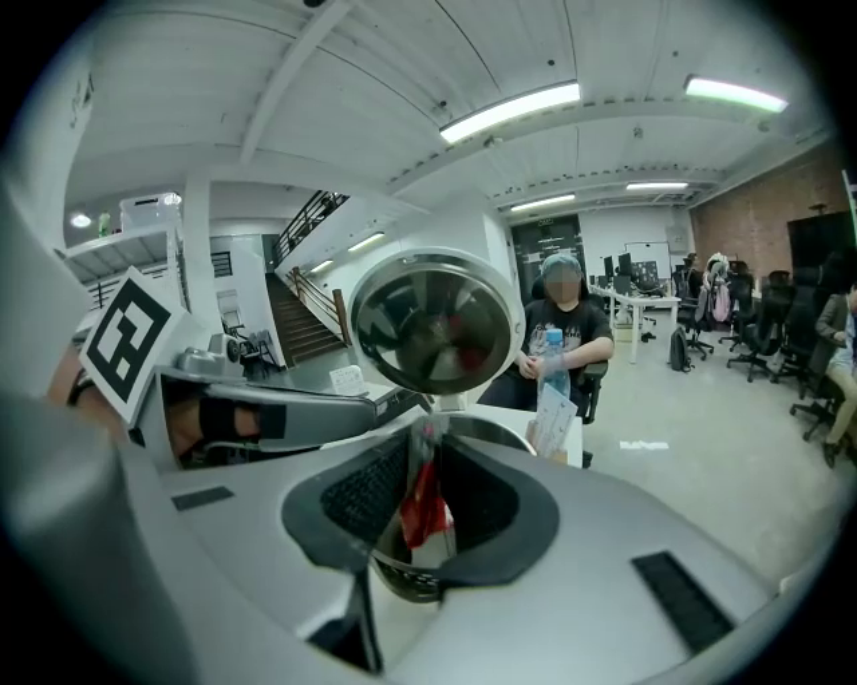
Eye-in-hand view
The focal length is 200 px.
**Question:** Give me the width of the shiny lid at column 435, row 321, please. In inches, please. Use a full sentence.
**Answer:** The estimated width of the shiny lid at column 435, row 321 is 4.4 inches.

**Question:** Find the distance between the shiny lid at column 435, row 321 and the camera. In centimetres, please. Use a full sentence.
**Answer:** The camera is separated from the shiny lid at column 435, row 321 by 13.3 centimetres.

